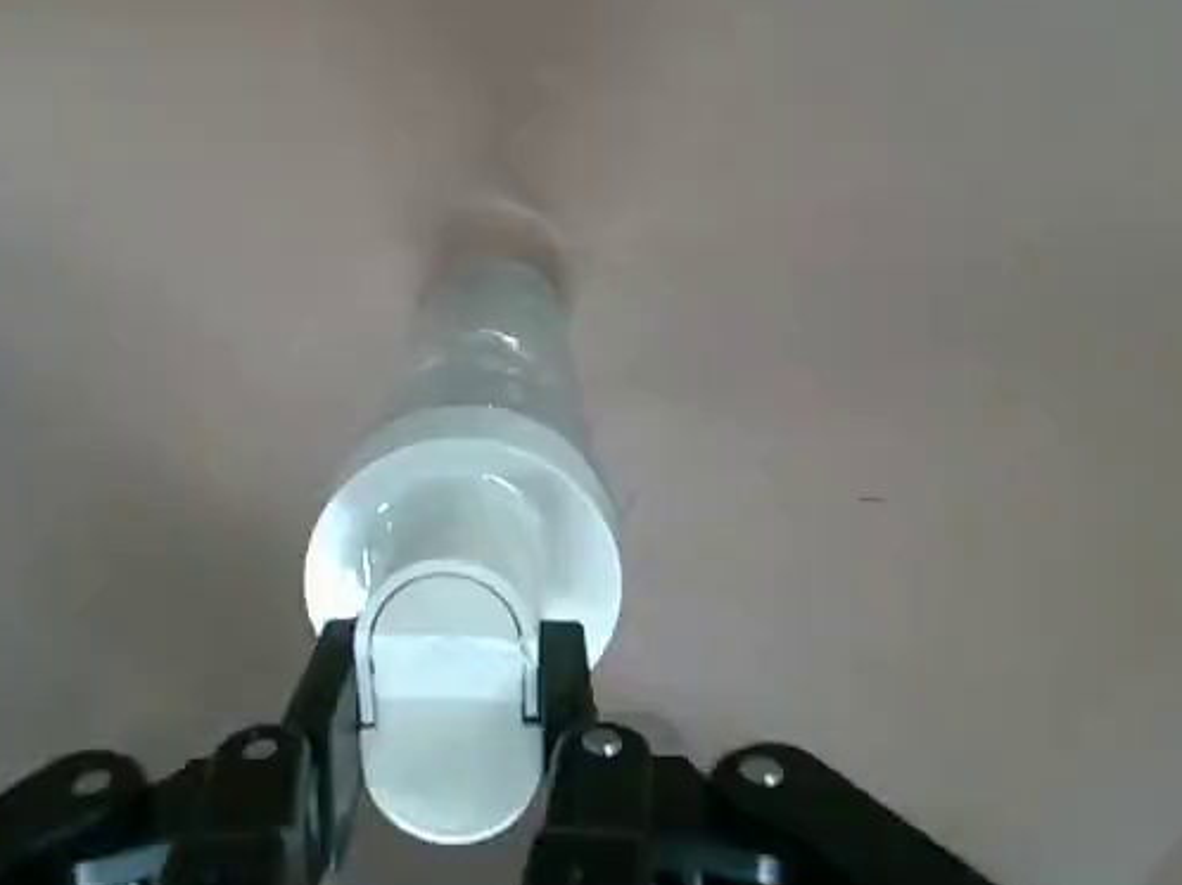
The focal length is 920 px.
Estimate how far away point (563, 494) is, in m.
0.170
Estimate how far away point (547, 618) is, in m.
0.174
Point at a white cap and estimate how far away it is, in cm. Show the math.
Location: (464, 535)
Edges: (365, 782), (538, 426)
Size in the image = √((538 - 365)² + (782 - 426)²) = 396 px
Physical size ≈ 7.0 cm
Depth = focal length × physical size / size in the image = 920 × 7.0 / 396 = 16.3 cm
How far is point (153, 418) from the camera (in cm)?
40.8
